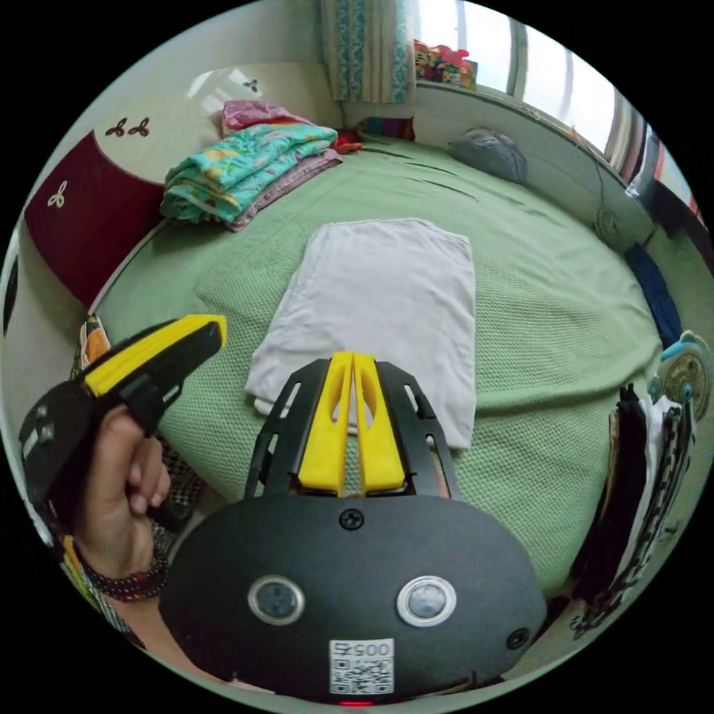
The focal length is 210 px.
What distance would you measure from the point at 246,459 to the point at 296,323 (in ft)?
0.550

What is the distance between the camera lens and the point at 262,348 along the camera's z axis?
0.233 meters

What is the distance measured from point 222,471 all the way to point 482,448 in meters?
0.295

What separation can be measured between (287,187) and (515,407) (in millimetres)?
659

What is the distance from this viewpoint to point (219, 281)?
0.959 ft

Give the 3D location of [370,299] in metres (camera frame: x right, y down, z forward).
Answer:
(0.019, -0.075, 0.249)

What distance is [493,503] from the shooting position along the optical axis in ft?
0.530

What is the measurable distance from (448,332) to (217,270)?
38.9 centimetres

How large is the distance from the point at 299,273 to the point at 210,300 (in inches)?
6.25

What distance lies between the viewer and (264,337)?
0.245 m

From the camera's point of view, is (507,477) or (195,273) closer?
(507,477)

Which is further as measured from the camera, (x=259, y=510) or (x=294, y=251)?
(x=294, y=251)

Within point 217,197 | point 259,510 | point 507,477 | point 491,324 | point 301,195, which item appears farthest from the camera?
point 301,195

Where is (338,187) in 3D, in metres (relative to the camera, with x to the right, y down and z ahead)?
(-0.044, -0.437, 0.420)

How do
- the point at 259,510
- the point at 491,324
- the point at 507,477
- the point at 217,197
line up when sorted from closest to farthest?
the point at 259,510
the point at 507,477
the point at 491,324
the point at 217,197

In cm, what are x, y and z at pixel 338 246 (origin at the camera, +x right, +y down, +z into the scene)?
(-2.6, -17.0, 28.4)

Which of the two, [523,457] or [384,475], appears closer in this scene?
[384,475]

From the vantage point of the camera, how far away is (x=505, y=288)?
26.2 cm

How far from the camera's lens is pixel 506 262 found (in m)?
0.291

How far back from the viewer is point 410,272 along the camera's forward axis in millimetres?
264

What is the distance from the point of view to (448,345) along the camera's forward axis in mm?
228

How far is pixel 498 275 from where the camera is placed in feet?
0.906

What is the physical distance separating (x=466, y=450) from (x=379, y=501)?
0.187 metres
